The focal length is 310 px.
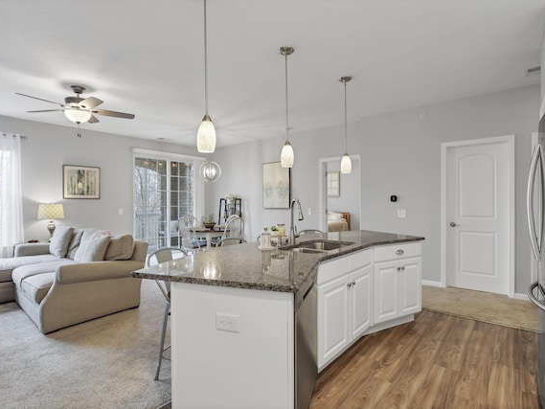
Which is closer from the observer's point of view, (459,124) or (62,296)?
(62,296)

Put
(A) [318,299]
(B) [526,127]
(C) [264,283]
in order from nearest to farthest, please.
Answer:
(C) [264,283] < (A) [318,299] < (B) [526,127]

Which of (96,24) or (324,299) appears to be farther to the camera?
(96,24)

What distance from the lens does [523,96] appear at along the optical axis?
374 cm

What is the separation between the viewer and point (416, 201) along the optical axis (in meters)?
4.55

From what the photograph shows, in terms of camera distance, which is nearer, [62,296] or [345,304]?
[345,304]

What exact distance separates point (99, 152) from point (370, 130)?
16.3 ft

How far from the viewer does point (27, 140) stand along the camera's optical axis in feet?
17.0

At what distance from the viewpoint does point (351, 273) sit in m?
2.43

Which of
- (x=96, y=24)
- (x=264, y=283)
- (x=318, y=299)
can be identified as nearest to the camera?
(x=264, y=283)

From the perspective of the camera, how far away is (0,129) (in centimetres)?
497

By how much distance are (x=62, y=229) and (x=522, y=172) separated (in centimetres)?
620

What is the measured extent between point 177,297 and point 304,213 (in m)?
4.63

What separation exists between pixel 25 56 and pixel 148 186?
13.2 ft

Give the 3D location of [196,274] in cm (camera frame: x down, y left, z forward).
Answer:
(37, 40, 167)

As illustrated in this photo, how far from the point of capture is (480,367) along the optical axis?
2286 mm

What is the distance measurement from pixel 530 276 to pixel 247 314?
3.92 m

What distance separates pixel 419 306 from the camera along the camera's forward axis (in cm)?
312

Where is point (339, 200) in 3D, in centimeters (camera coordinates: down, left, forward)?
(-10, -174, 808)

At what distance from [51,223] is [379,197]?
5.40 meters

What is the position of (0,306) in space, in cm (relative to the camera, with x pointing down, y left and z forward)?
(124, 332, 388)

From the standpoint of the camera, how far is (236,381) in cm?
157

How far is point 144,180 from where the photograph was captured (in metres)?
6.74
